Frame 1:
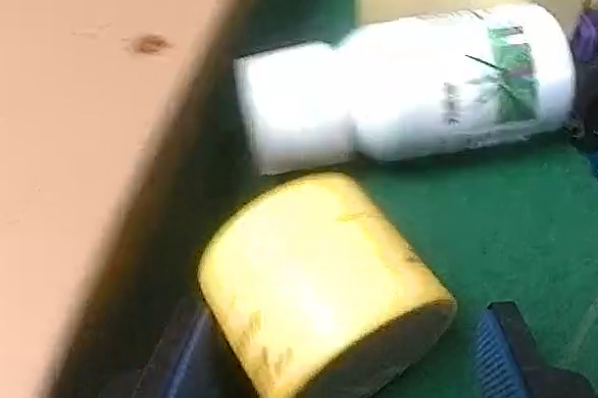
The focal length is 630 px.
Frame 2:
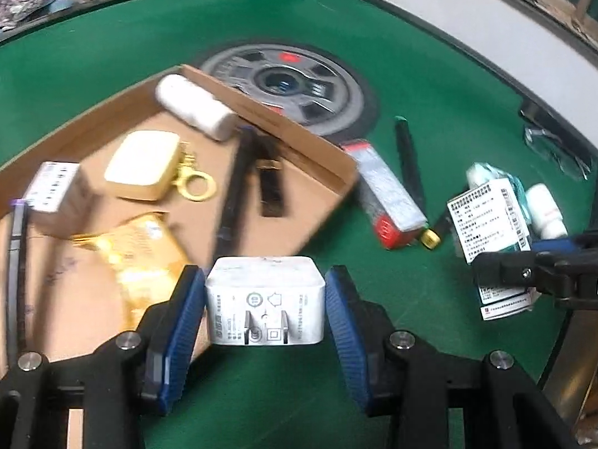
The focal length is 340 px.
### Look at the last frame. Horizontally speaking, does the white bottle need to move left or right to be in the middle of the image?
right

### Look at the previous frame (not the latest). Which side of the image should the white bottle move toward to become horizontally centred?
left

